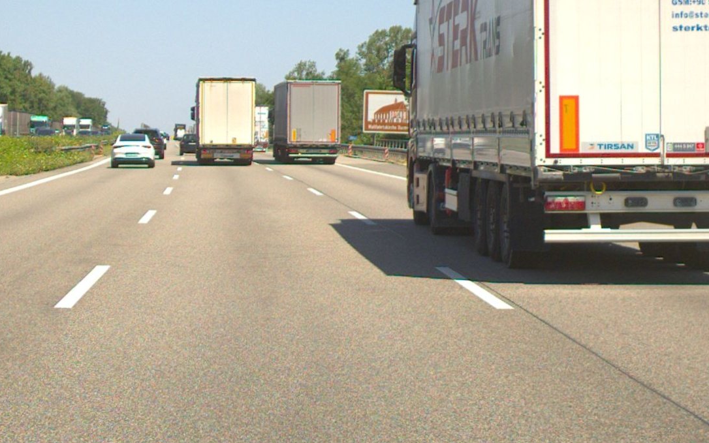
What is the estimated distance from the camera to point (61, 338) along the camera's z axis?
16.2 m

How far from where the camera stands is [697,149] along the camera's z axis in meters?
21.1

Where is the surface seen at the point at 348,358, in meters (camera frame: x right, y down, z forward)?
(-0.04, 0.91, 14.99)

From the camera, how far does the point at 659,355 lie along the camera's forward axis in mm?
15509

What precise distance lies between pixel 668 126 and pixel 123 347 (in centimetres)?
752

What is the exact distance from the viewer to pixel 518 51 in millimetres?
24967

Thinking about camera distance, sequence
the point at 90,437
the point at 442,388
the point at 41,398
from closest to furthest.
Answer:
the point at 90,437 → the point at 41,398 → the point at 442,388

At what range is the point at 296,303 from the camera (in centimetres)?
1951

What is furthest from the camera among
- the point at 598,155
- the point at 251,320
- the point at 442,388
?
the point at 598,155

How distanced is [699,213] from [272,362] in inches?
302

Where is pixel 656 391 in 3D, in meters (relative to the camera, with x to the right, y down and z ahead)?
(1.79, 1.00, 13.39)

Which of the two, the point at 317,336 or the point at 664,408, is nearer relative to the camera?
the point at 664,408

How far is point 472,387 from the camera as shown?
13.5m

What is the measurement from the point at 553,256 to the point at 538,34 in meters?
2.30

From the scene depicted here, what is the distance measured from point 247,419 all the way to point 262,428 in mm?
434

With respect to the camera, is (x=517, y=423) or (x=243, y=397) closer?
(x=517, y=423)

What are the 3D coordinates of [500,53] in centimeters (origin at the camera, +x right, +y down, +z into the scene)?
(174, -200, 2671)

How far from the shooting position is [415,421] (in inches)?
464

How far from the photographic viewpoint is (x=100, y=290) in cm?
2090

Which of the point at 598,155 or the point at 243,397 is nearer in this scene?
the point at 243,397

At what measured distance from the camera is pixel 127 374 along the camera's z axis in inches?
548

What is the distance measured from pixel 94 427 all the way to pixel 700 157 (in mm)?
10802

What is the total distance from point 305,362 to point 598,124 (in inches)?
280
